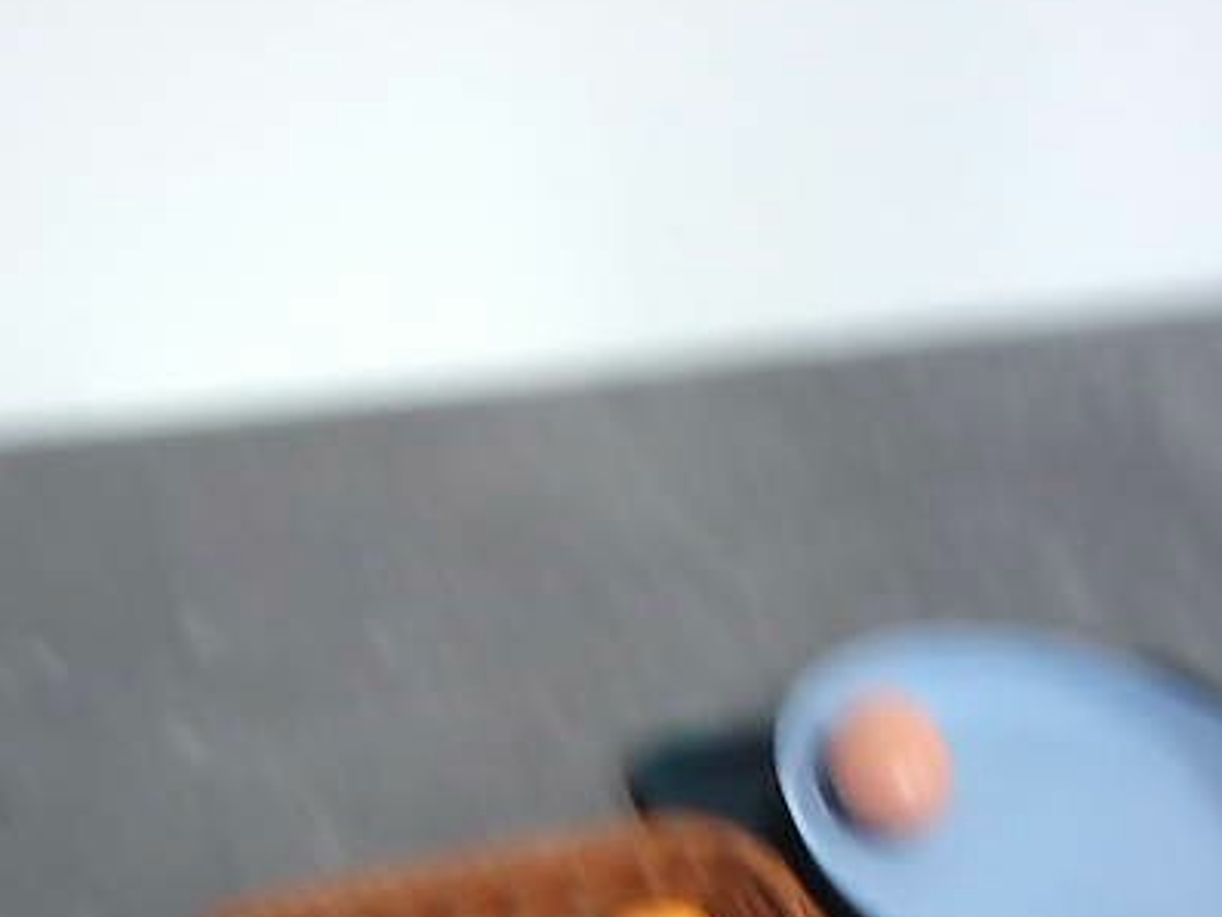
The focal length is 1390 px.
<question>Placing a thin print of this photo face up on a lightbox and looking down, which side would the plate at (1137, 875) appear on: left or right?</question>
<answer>Right.</answer>
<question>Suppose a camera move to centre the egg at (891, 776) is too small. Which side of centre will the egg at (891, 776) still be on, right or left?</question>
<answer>Right.</answer>
